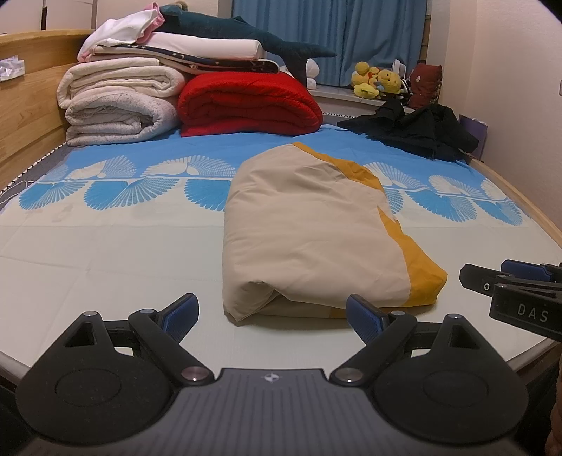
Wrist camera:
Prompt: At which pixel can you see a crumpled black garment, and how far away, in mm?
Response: (417, 129), 1022 mm

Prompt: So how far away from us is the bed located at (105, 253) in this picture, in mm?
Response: 403 mm or so.

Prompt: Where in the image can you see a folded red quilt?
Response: (249, 102)

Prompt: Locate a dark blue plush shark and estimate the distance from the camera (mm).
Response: (245, 35), 895 mm

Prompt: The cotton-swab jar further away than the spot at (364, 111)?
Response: I can't tell, because I don't see any cotton-swab jar.

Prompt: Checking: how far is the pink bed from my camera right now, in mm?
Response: I can't tell, because I don't see any pink bed.

